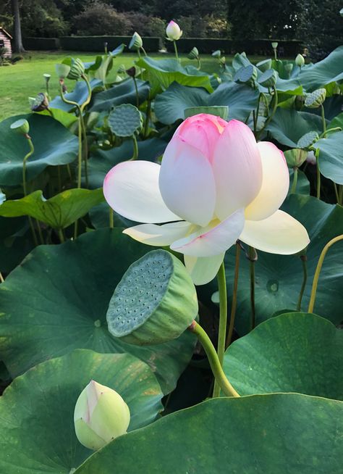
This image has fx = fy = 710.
I want to know how far the green lotus seed pod @ (153, 301) is from the white lotus petal @ (187, 183).

129 millimeters.

the depth at pixel (45, 327)?

1251 millimeters.

Checking: how far is the green lotus seed pod @ (153, 301) from my camera right now?

683 millimeters.

